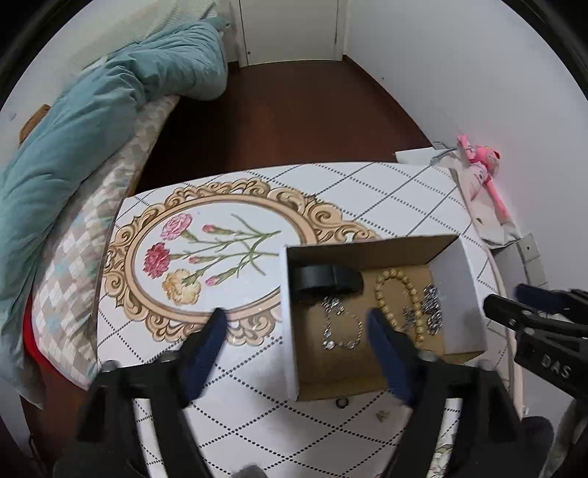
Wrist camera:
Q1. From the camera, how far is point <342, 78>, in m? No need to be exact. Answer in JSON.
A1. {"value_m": 1.33}

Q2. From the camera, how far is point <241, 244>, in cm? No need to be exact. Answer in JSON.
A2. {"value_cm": 26}

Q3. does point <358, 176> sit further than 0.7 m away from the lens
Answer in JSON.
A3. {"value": false}

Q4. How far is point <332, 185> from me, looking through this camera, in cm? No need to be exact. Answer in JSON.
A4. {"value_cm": 29}

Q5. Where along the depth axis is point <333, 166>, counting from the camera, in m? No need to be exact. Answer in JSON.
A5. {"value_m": 0.31}

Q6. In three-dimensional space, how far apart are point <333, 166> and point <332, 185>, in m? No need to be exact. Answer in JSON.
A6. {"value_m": 0.04}

